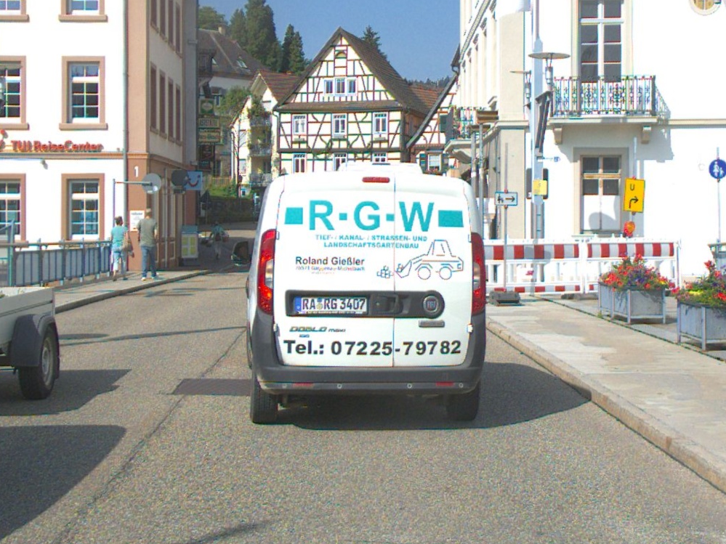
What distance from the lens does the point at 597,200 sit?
27413 mm

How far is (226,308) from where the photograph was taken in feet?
70.1

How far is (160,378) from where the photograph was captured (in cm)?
1151

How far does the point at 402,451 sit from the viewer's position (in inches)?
313

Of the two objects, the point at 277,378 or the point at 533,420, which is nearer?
the point at 277,378

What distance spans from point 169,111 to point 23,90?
6942 millimetres

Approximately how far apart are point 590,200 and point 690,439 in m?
20.1

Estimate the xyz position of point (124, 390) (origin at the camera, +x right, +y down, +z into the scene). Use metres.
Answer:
(-2.16, 1.02, 10.86)

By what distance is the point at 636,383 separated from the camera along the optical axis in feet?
33.7

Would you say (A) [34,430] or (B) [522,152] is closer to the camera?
(A) [34,430]

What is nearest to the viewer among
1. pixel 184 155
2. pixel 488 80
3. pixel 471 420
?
pixel 471 420

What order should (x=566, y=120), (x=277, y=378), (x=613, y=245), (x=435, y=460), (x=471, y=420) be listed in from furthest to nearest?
(x=566, y=120) → (x=613, y=245) → (x=471, y=420) → (x=277, y=378) → (x=435, y=460)

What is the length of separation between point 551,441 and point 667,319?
8385mm

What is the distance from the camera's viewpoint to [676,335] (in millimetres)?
14257

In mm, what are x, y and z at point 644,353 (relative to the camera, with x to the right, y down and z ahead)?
(3049, 841, 12630)

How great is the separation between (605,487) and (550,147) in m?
21.2

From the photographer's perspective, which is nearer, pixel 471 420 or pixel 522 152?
pixel 471 420

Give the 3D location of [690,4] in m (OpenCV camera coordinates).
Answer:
(7.61, -5.93, 26.75)

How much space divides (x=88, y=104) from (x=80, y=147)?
491 cm

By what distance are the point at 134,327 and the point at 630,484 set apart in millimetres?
11608

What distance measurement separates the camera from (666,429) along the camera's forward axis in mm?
8136

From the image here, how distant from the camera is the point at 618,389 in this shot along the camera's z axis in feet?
33.1

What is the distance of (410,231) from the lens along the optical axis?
836 centimetres
